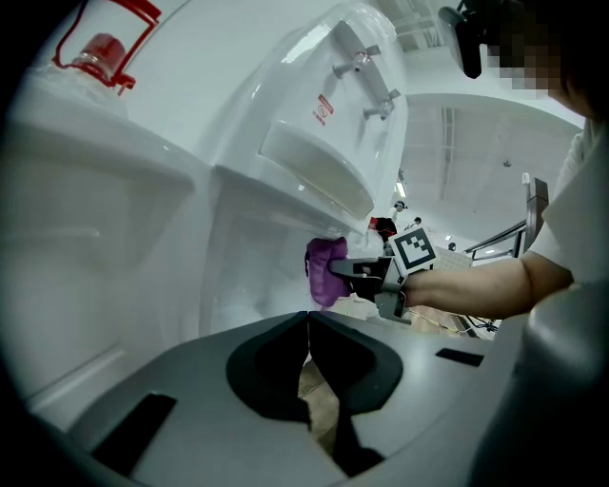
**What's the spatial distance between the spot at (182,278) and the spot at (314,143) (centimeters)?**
Looks like 17.1 centimeters.

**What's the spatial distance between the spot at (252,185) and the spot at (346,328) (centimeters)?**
Looks like 13.9 centimeters.

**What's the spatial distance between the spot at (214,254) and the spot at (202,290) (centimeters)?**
Looks like 4.2 centimeters.

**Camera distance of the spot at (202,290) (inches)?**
Roughly 5.2 inches from the viewpoint.

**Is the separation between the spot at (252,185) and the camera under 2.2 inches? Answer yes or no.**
No

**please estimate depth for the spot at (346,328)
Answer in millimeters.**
I'd estimate 76 millimeters.

